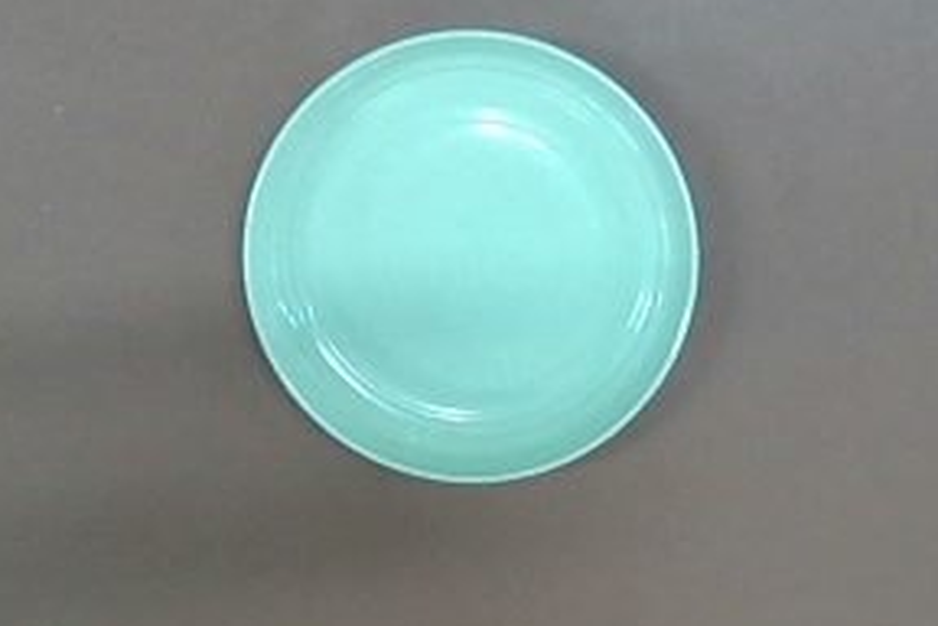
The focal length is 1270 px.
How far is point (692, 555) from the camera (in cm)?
59.7
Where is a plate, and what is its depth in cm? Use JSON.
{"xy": [473, 242], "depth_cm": 57.1}
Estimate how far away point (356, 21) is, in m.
0.558
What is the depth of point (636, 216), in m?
0.564
